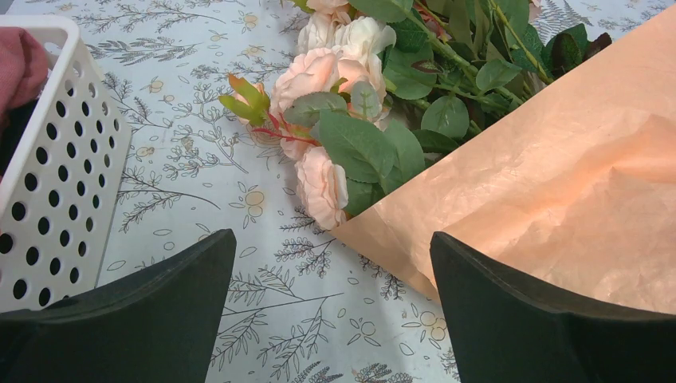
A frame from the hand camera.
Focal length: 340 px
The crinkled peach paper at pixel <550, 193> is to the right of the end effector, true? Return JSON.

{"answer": true}

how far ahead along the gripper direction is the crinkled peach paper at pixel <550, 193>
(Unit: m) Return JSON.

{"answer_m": 0.034}

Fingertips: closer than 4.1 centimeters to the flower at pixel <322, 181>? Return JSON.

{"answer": false}

